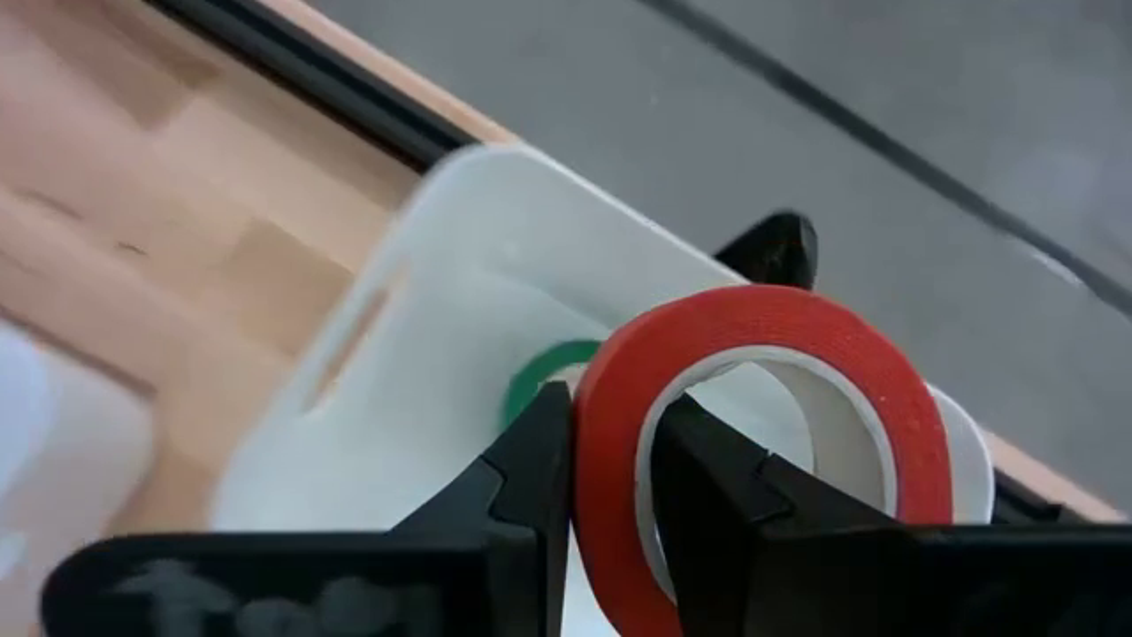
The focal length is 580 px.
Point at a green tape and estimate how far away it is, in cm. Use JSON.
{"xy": [572, 353], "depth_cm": 23.6}
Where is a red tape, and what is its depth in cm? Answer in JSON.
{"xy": [749, 315], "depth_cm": 9.4}
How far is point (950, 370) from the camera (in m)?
1.333
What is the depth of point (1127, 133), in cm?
167.0
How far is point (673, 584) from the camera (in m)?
0.087
